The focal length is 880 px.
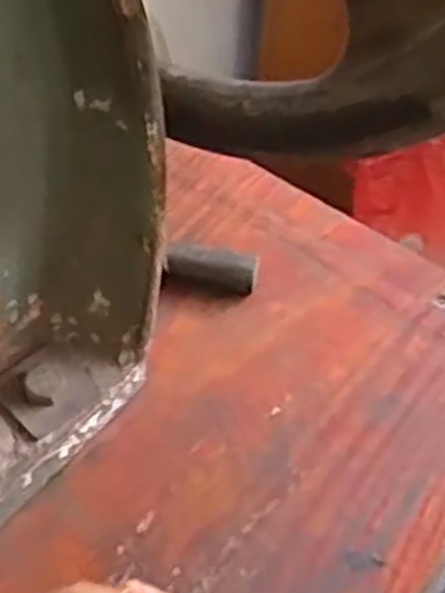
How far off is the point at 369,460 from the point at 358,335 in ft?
0.239

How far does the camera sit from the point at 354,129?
13.15 inches

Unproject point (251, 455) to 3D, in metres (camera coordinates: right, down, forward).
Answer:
(0.013, 0.074, 0.434)

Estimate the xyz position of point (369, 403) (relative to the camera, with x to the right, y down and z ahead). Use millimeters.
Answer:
(73, 52, 460)

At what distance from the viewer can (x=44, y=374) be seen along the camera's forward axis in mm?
420

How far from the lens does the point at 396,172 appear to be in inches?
38.54

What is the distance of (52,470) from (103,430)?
0.032 metres

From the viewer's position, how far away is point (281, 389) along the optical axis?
0.461 metres

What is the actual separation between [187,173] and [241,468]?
0.214 meters

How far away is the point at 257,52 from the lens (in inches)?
41.72

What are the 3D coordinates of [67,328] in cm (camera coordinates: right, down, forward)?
(-7.8, 1.6, 44.4)

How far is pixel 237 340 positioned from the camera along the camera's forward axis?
1.583 feet

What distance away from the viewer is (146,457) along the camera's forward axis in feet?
1.420

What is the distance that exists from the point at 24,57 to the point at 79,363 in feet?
0.507

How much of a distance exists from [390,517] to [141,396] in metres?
0.129

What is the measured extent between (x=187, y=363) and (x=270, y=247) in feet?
0.308

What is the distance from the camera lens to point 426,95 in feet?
0.998

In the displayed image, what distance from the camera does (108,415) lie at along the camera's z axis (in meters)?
0.434
